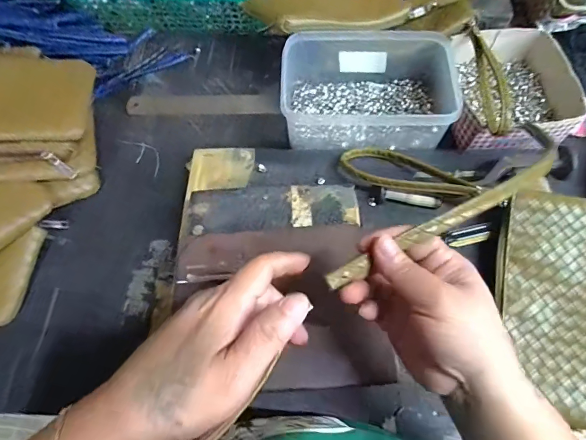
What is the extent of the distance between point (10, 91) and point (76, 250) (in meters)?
0.201

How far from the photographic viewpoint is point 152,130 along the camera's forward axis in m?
0.484

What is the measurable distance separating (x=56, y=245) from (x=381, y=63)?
17.28 inches

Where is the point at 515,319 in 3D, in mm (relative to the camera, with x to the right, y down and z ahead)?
(203, 91, 336)

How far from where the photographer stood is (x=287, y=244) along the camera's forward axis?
0.342 metres

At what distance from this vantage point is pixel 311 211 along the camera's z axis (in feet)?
1.205

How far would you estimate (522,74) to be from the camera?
0.481 m

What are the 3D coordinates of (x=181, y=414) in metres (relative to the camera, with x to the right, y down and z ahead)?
(-0.050, 0.088, 0.171)

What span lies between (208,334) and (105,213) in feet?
1.043

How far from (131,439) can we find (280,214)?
231mm

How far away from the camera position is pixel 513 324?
0.335 m

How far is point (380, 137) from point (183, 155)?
9.58 inches

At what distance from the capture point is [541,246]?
13.51 inches

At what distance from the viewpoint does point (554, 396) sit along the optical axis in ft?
0.998

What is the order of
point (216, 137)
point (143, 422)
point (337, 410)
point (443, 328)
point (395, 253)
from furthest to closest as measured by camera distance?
point (216, 137) > point (337, 410) > point (395, 253) > point (443, 328) > point (143, 422)

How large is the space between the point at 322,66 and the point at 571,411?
0.433m

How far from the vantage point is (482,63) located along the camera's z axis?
423 millimetres

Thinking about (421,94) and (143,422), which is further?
(421,94)

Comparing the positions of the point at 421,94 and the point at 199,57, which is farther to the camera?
the point at 199,57

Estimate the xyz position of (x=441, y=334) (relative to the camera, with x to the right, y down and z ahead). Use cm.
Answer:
(8.2, 6.3, 20.4)

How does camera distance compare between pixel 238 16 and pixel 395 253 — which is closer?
pixel 395 253

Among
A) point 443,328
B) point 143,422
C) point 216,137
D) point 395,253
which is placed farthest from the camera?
point 216,137

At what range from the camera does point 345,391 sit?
33.5 centimetres
